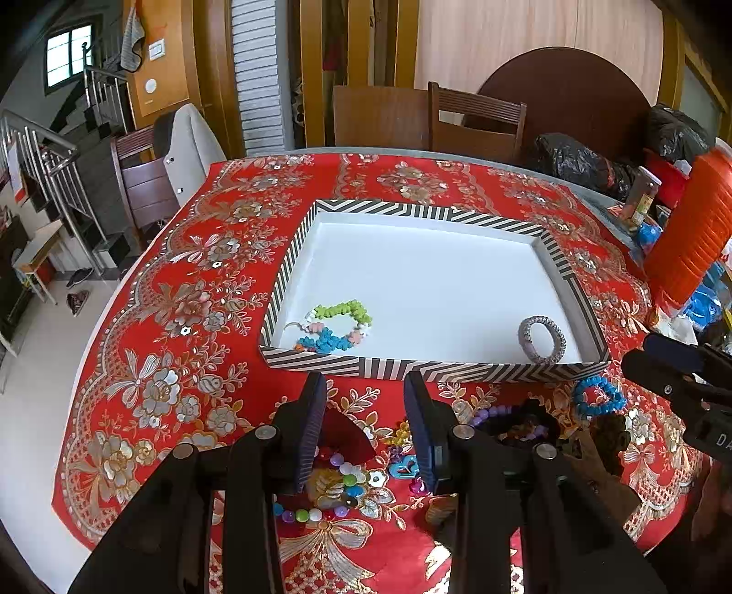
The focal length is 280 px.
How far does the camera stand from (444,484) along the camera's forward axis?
0.203ft

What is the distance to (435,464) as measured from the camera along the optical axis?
0.066 meters

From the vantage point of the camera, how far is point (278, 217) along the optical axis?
1.287 feet

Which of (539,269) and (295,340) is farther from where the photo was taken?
(539,269)

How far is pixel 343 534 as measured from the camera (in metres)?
0.148

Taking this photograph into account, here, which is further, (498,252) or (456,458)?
(498,252)

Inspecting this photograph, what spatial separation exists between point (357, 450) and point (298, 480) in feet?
0.424

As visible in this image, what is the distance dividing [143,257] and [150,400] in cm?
26.4

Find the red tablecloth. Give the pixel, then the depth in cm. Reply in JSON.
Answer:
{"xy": [192, 293], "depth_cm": 29.0}

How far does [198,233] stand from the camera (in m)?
0.371

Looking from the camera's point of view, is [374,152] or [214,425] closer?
[214,425]

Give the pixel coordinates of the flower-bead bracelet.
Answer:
(336, 326)

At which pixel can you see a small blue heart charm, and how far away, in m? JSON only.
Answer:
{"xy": [405, 467], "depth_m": 0.180}

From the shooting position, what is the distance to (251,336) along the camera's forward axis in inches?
10.04

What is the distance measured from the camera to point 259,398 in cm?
21.5

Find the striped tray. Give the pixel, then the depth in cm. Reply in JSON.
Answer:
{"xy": [458, 369], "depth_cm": 20.6}

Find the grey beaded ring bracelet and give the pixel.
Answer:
(542,341)

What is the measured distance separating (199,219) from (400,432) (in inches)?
17.42

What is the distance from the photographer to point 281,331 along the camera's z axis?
252mm

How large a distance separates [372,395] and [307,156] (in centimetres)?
52.0

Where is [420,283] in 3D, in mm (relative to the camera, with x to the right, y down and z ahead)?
(58, -26, 302)

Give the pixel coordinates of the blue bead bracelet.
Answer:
(598, 395)

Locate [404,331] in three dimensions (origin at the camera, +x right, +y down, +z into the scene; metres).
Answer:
(0.035, 0.023, 0.261)
